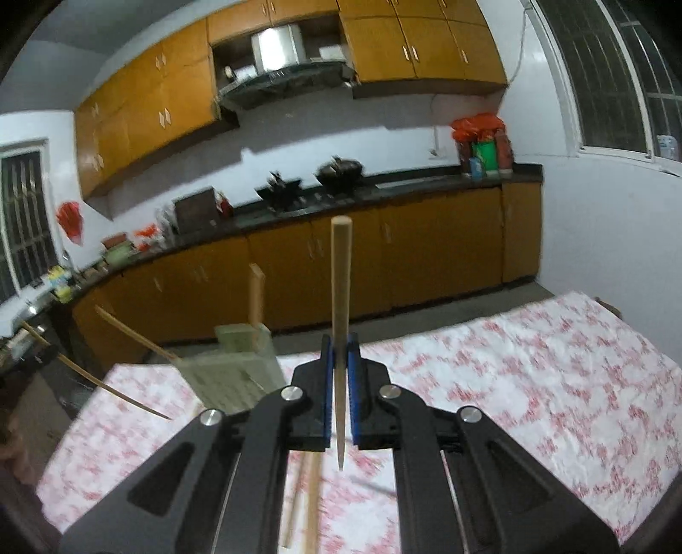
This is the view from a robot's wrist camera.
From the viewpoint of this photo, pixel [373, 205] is 136.7 centimeters away.
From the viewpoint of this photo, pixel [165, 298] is 156.5 centimeters away.
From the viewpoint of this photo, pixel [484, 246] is 145.2 centimeters away.
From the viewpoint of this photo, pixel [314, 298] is 157.2 centimeters away.
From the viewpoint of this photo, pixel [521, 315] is 43.6 centimeters away.
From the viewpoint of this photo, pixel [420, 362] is 39.9 centimeters away.
